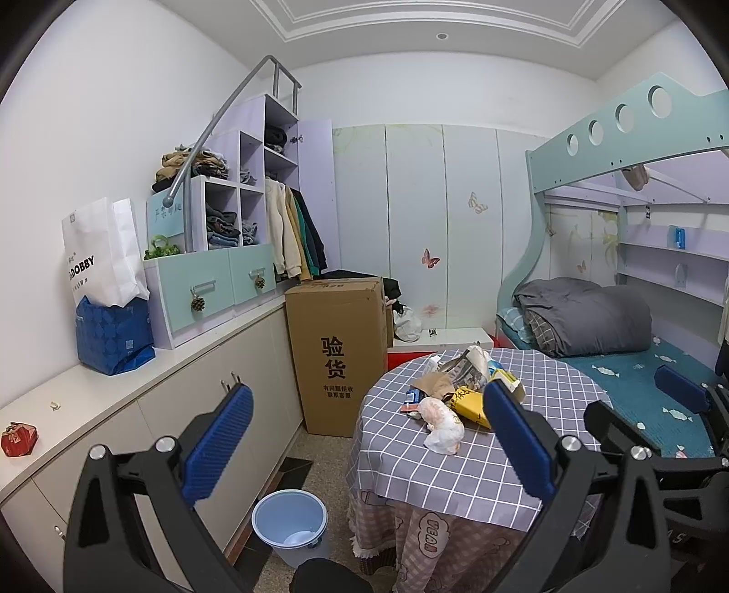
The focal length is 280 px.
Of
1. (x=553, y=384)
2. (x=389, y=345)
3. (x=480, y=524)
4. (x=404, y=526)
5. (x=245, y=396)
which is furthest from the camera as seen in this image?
(x=389, y=345)

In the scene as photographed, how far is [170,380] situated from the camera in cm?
59.7

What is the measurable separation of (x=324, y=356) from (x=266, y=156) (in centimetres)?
118.4

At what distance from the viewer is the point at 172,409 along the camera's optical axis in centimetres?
58.9

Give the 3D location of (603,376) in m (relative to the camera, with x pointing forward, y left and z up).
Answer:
(0.936, -1.114, -0.338)

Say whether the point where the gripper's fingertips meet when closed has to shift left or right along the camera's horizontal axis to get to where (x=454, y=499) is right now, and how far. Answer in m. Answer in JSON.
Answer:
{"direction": "right", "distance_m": 0.120}

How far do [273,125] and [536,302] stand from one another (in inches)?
81.28

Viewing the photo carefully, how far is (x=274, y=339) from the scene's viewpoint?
48.54 inches

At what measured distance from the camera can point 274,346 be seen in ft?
4.039

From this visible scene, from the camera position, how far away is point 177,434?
0.585m

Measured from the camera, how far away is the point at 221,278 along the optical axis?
98.0cm

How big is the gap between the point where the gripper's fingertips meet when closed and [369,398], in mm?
491

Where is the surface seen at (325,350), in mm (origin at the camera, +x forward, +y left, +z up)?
(1323, 196, -219)

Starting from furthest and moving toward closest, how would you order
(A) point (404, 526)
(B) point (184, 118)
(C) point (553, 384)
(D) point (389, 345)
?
(D) point (389, 345) → (B) point (184, 118) → (C) point (553, 384) → (A) point (404, 526)

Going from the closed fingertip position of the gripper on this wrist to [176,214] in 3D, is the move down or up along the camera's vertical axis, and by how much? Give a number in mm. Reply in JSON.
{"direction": "up", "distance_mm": 391}

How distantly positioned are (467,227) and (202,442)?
192.8 cm

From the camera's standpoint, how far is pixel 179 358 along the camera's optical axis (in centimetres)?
67.1

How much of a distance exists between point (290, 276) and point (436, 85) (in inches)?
68.00

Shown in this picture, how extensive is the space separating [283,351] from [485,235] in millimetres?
1472

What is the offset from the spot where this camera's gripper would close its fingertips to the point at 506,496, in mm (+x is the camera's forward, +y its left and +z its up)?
(151, -192, -228)

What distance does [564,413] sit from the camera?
1.397ft

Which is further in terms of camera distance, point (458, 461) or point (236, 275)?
point (236, 275)

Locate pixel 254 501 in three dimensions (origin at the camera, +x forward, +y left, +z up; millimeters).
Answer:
(887, 472, -822)

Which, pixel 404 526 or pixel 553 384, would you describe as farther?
pixel 553 384

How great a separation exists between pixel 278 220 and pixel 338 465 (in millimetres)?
1281

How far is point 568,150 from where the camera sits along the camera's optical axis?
1.015 metres

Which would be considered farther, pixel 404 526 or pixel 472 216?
pixel 472 216
